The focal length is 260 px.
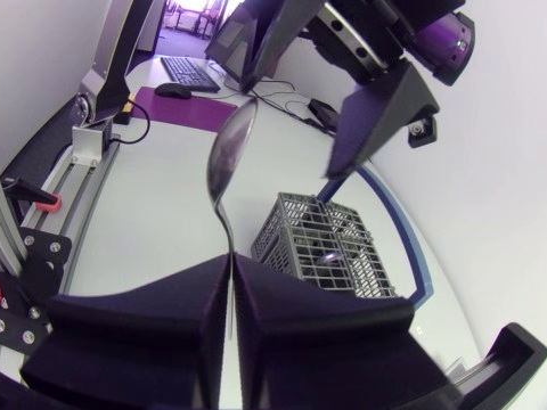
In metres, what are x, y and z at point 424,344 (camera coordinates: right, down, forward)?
(0.324, 0.287, 0.413)

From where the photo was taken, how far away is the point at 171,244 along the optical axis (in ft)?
1.20

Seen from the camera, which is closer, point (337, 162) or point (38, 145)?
point (337, 162)

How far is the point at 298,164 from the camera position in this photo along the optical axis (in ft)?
2.37

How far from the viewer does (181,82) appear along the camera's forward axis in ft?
2.73

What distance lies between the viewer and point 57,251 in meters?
0.23

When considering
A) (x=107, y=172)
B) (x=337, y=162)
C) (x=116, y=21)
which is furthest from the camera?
(x=107, y=172)

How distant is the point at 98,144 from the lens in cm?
34.7

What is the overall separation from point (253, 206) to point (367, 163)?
66.3cm

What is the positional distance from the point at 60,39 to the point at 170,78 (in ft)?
4.62

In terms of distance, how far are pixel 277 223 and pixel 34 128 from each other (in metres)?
2.00

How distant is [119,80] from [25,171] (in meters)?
1.43

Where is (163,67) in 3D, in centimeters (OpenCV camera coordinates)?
(-47.2, -61.3, 95.9)

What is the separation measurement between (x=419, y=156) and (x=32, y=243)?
102.3 cm

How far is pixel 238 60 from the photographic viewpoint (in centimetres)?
96.2

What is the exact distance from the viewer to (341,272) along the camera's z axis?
0.973 feet

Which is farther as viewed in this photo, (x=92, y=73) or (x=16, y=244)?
(x=92, y=73)

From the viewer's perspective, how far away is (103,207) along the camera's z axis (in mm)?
351

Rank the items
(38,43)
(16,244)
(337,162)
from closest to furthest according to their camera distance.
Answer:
(337,162)
(16,244)
(38,43)

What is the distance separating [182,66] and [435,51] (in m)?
1.10

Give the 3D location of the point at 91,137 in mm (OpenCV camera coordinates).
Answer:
(-292, -109, 335)

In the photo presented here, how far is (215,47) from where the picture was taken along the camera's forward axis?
110.7 cm

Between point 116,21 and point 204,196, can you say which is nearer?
point 116,21
